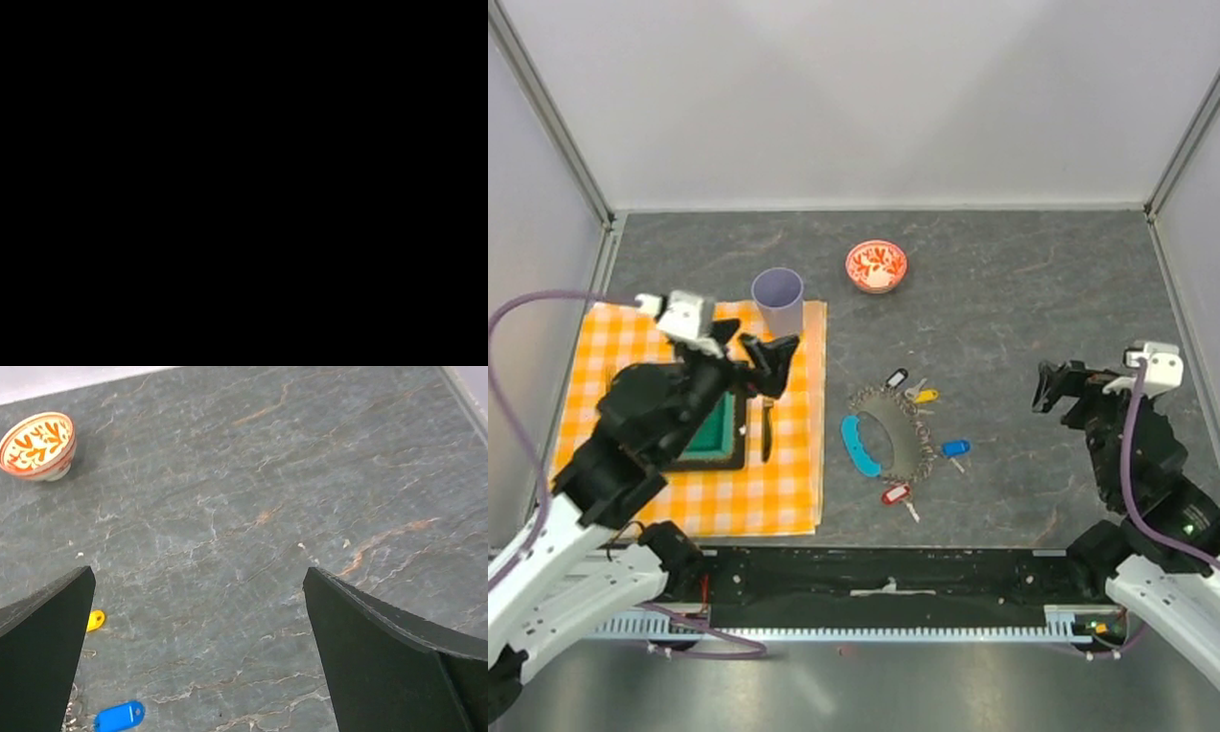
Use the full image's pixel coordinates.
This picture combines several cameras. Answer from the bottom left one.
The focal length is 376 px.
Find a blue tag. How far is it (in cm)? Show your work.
Pixel: (119, 715)
Edge pixels: (94, 727), (145, 710)
Size in pixels = √((145 - 94)² + (727 - 710)²) = 54 px
Real size ≈ 5.0 cm
Depth = focal length × real size / size in pixels = 376 × 5.0 / 54 = 34.8 cm
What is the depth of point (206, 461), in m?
0.509
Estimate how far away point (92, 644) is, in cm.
39.8
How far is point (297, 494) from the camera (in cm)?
44.9
